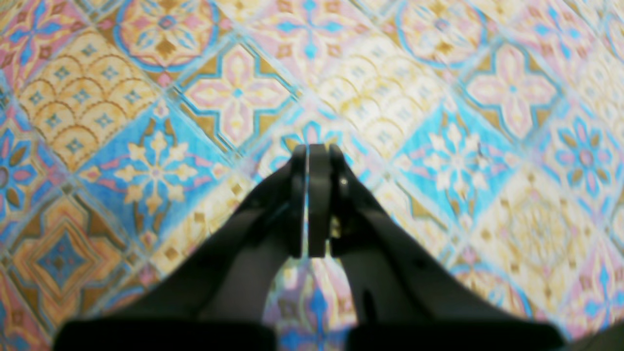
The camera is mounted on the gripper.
- camera-to-point (x=259, y=44) distance (meters): 0.230
- camera-to-point (x=300, y=52) distance (meters): 0.232
- point (x=124, y=301) camera depth (meters): 0.185
- line length point (x=300, y=52) to point (x=141, y=168) (meters): 0.162
- depth to point (x=380, y=176) (meters): 0.218
- point (x=384, y=14) range from camera (meters): 0.245
- point (x=63, y=246) depth value (meters): 0.188
